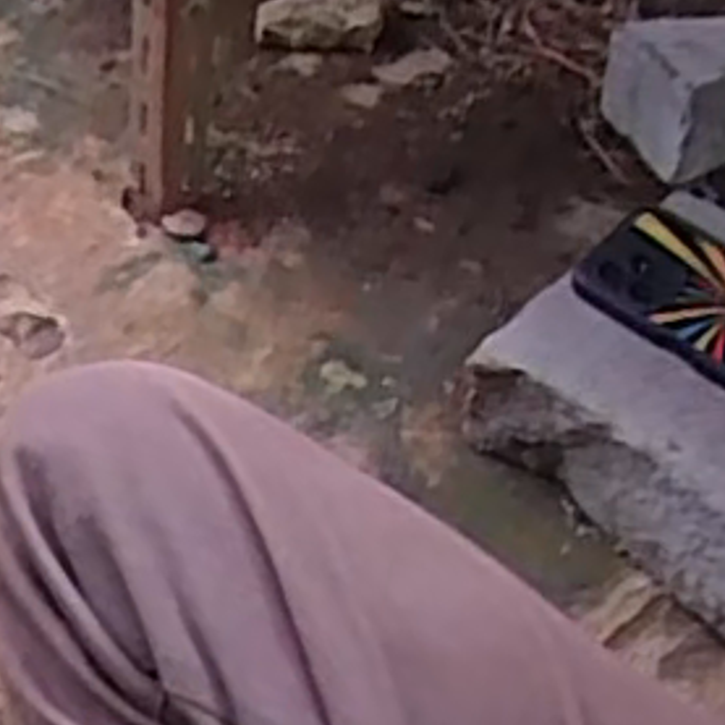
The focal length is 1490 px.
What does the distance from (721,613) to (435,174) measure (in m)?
0.390

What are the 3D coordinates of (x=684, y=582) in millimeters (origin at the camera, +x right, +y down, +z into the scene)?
(174, 119, 826)

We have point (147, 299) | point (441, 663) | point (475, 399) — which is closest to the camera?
point (441, 663)

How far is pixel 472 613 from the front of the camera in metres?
0.539

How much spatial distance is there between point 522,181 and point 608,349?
27.4 cm

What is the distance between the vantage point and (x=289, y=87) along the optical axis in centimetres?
111.6

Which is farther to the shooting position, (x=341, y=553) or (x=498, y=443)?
(x=498, y=443)

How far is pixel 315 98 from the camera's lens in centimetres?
110.2

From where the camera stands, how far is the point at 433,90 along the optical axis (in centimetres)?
112.6

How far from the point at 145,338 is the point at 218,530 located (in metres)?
0.435

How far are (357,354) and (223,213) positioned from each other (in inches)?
6.14

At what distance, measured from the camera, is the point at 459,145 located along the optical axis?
1.087 meters

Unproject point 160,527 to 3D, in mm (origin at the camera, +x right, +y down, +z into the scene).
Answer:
(-71, 58, 524)

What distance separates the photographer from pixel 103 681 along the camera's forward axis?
20.46 inches

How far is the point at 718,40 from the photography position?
1.086 m

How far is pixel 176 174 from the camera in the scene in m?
1.021

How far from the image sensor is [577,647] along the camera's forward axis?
0.547m

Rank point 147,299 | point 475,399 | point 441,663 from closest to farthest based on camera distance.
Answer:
point 441,663 → point 475,399 → point 147,299

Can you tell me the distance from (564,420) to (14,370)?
0.340 meters

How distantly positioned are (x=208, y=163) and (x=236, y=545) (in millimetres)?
568

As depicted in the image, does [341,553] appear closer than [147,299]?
Yes

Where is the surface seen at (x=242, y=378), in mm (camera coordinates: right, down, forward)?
(-76, 10, 941)
